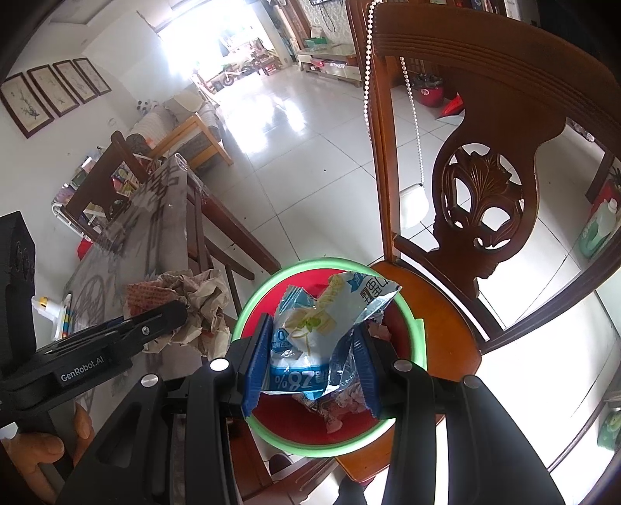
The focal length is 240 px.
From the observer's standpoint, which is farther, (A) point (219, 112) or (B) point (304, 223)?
(A) point (219, 112)

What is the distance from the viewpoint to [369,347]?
0.088 m

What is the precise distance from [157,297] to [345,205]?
1.179 m

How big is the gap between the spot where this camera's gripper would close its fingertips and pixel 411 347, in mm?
162

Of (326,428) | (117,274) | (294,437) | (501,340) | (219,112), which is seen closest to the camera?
(294,437)

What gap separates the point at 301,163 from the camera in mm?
1564

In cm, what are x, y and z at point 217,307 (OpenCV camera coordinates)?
(-7.5, 3.6, 18.0)

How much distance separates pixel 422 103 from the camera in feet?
4.774

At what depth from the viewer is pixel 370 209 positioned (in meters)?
1.171

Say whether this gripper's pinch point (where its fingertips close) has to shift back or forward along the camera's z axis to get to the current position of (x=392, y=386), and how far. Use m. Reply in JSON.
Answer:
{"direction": "back", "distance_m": 0.061}

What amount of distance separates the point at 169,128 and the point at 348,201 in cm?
250.5

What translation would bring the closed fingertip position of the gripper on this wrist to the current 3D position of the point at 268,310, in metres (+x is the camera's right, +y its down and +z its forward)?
(-0.062, 0.032, 0.204)

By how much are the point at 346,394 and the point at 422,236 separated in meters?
0.920

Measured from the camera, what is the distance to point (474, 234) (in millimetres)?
284

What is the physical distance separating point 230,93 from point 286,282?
511.4cm

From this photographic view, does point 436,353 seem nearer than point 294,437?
No

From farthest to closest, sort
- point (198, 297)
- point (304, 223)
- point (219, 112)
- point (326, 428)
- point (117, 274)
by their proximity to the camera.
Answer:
point (219, 112), point (304, 223), point (117, 274), point (326, 428), point (198, 297)

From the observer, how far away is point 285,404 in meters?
0.301

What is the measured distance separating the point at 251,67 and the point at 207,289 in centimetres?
559.7

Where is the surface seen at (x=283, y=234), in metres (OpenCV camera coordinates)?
(-0.151, -0.152, 1.294)

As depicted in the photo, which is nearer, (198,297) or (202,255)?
(198,297)

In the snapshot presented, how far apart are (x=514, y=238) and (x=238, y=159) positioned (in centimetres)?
216.8

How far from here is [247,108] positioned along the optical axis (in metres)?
2.692

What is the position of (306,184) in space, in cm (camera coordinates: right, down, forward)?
(-2.7, -47.9, 143.1)

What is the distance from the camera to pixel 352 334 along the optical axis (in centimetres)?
10.8

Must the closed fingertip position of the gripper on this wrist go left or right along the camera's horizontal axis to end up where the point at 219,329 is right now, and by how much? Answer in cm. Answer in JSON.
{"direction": "left", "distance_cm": 7.3}

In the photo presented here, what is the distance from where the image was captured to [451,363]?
39.9 cm
